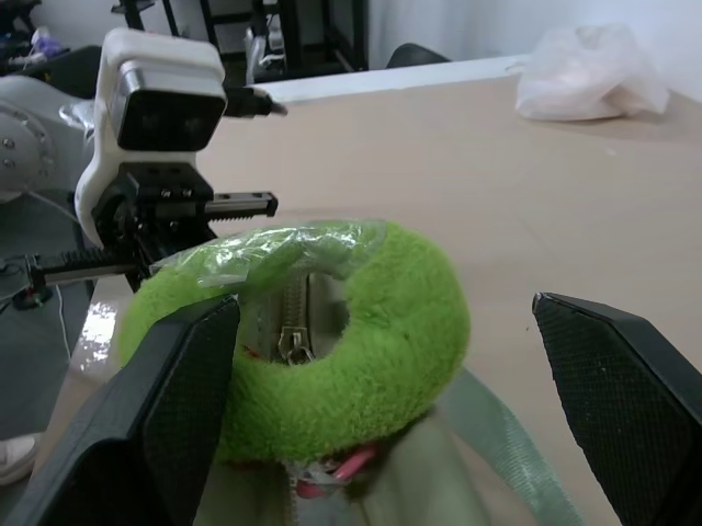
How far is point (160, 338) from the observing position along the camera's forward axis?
7.3 centimetres

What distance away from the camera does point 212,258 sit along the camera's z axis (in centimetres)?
11.4

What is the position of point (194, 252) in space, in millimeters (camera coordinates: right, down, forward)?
(-41, -3, 119)

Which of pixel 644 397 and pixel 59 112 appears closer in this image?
pixel 644 397

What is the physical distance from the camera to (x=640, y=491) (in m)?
0.066

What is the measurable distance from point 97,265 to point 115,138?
0.064 meters

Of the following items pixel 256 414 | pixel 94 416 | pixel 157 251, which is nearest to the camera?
pixel 94 416

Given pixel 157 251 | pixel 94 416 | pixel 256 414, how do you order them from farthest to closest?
1. pixel 157 251
2. pixel 256 414
3. pixel 94 416

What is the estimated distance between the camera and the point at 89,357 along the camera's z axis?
28.4cm

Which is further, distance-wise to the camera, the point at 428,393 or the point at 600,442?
the point at 428,393

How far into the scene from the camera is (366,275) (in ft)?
0.352

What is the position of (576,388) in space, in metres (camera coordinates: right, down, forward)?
(0.045, 0.024, 0.084)

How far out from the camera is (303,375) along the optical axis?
0.333 ft

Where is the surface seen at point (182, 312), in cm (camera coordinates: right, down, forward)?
(-3.1, 0.9, 8.2)

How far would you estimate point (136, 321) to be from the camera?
10.8 centimetres

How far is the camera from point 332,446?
9.9cm

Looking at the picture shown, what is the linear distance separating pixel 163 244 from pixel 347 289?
0.431ft

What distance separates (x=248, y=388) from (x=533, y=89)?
639 mm

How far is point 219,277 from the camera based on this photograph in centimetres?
10.9

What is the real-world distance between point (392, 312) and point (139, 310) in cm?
6.3

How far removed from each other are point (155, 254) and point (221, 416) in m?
0.140

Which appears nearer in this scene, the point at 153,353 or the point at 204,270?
the point at 153,353

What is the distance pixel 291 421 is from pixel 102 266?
0.545ft
